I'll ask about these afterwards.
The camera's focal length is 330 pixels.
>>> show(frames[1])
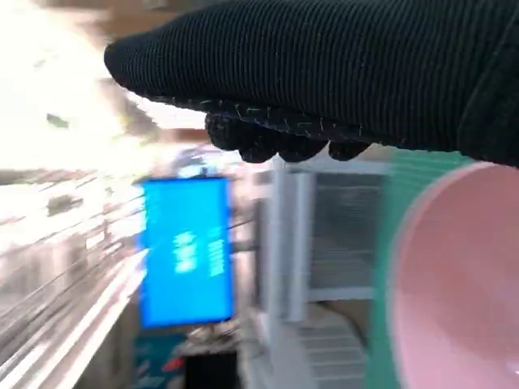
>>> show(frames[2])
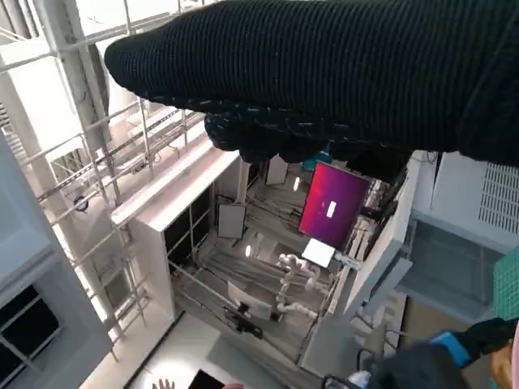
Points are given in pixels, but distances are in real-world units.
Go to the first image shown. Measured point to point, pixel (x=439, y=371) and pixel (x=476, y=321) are 4 cm apart.
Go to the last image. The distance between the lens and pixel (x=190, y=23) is 7 cm.
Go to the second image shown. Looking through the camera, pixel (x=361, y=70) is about 5 cm away.
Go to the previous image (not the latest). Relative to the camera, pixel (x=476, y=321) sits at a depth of 19 cm.
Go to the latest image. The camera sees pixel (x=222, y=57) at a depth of 6 cm.
